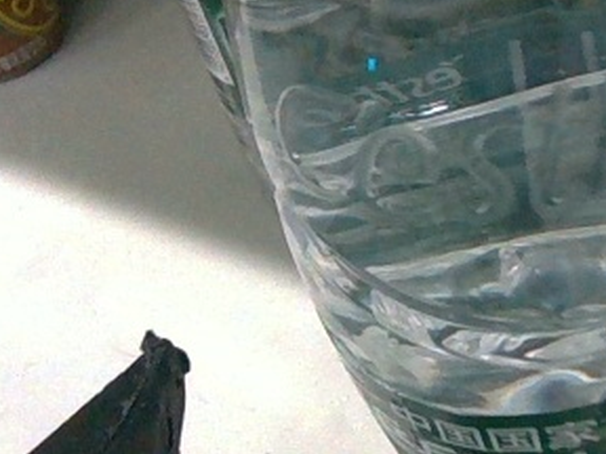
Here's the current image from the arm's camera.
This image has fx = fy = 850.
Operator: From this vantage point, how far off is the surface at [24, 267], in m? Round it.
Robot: It's roughly 0.34 m from the lens.
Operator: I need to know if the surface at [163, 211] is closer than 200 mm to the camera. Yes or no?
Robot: No.
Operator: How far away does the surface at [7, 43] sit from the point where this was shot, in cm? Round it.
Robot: Roughly 40 cm.
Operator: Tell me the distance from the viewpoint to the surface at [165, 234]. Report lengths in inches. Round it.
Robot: Roughly 13 in.
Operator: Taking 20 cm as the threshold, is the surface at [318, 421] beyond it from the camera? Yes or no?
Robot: Yes.
